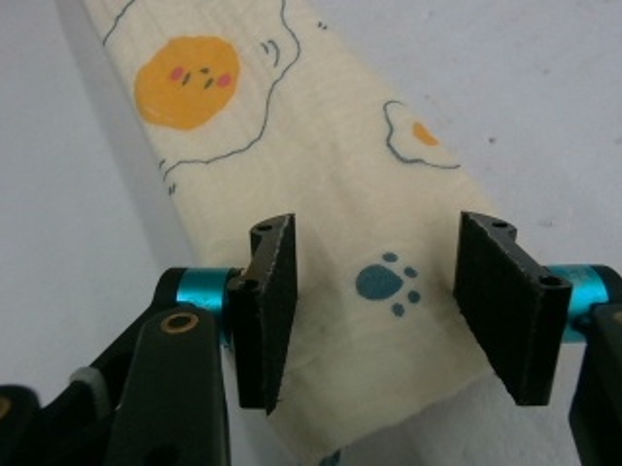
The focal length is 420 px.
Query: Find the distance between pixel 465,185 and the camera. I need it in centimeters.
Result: 11.2 centimeters
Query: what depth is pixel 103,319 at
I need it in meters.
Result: 0.123 meters
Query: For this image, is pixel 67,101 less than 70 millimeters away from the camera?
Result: no
